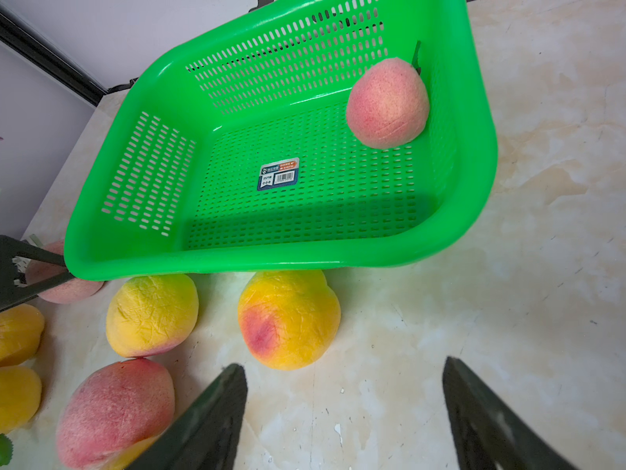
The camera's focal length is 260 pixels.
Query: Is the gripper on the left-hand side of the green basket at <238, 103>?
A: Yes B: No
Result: B: No
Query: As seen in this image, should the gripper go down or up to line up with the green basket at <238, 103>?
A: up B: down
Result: A: up
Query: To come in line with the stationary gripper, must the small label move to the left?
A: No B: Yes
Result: A: No
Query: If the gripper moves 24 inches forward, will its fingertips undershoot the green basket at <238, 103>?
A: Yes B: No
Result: B: No
